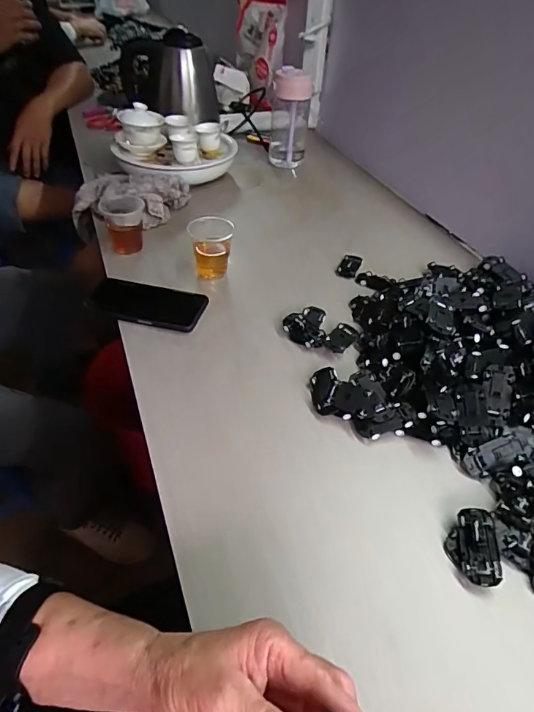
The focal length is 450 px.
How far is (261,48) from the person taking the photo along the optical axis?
1.193 meters

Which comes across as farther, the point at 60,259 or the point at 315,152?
the point at 60,259

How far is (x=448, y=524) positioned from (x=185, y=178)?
71.2cm

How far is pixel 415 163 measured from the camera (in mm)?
1549

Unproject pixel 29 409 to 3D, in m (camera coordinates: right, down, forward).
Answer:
(-0.422, 0.096, 0.798)

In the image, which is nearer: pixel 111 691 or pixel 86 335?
pixel 111 691

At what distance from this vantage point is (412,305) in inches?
21.97

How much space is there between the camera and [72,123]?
114.4 cm

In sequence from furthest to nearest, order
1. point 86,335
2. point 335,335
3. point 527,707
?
point 86,335 > point 335,335 > point 527,707

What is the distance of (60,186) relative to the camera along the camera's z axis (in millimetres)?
1197

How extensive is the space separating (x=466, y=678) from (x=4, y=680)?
0.325 meters

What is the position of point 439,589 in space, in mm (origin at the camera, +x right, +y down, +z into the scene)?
(144, 196, 377)

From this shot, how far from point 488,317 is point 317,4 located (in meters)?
0.912

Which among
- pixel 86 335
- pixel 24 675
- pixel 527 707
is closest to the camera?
pixel 24 675

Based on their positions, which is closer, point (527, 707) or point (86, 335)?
point (527, 707)

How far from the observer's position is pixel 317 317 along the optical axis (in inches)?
23.92

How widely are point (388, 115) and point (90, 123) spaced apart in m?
0.864

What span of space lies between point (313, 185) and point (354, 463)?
666 mm

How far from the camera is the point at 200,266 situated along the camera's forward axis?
0.676 m

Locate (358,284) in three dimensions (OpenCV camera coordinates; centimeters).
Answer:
(14.0, -10.9, 68.7)

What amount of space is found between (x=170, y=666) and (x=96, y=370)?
831 millimetres

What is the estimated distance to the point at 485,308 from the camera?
0.543 m

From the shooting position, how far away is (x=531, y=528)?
399 millimetres
